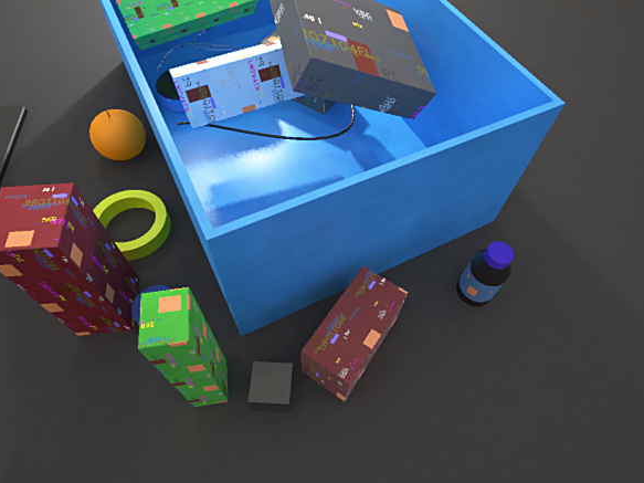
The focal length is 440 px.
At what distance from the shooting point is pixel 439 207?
52.4cm

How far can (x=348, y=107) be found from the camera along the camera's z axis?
77.4cm

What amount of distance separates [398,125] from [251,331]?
431 mm

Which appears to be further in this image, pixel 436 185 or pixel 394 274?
pixel 394 274

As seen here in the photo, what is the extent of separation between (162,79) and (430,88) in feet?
1.50

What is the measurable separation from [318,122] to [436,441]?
519 mm

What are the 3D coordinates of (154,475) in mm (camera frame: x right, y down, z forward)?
(-175, 244, 465)

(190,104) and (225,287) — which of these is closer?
(225,287)

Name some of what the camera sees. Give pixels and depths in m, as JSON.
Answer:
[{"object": "box", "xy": [61, 256], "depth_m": 0.398}, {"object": "bottle", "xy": [485, 274], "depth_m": 0.517}]

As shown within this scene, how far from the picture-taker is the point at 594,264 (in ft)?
2.02

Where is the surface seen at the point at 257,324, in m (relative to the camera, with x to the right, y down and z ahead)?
(-0.078, 0.102, 0.543)

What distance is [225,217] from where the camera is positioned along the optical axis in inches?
25.22

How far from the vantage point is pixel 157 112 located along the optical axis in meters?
0.44

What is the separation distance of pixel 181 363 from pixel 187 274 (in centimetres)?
23.2

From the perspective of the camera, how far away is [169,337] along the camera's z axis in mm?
341

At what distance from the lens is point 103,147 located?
0.65 meters

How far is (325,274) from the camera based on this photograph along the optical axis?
522 millimetres
